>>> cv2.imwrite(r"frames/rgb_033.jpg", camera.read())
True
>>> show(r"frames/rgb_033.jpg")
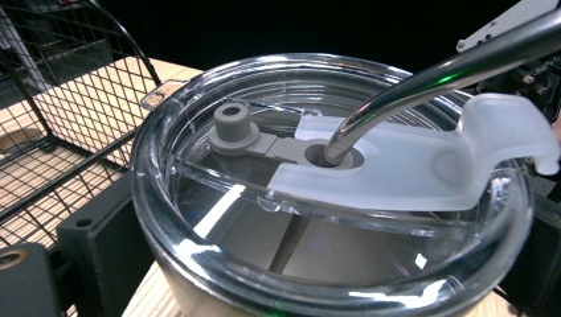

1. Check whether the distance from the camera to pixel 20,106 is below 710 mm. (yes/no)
yes
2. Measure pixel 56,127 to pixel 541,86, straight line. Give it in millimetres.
490
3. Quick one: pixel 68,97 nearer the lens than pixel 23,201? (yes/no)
no
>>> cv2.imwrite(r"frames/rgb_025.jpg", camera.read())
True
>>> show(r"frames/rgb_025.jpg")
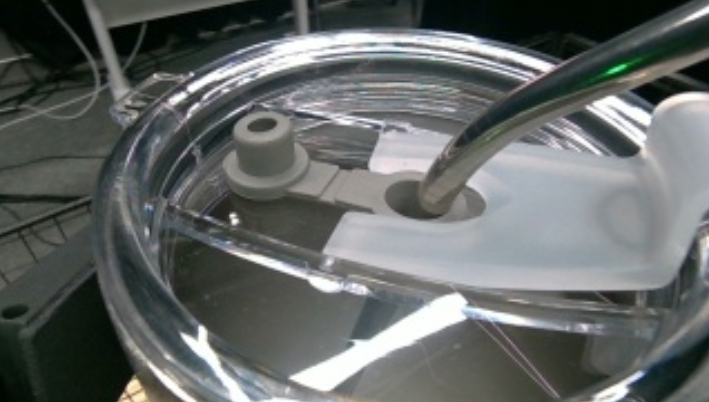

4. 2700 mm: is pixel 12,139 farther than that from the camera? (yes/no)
no
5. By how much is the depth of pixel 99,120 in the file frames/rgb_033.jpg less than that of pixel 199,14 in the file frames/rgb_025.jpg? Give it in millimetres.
1755
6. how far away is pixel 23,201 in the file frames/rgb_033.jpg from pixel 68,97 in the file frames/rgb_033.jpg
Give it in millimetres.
341
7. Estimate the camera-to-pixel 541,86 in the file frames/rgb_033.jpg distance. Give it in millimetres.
222
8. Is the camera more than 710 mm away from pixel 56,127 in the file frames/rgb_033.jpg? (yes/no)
no
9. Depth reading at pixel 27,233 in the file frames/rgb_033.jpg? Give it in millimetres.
233
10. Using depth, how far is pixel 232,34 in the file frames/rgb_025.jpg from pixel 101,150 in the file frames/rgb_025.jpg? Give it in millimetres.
918
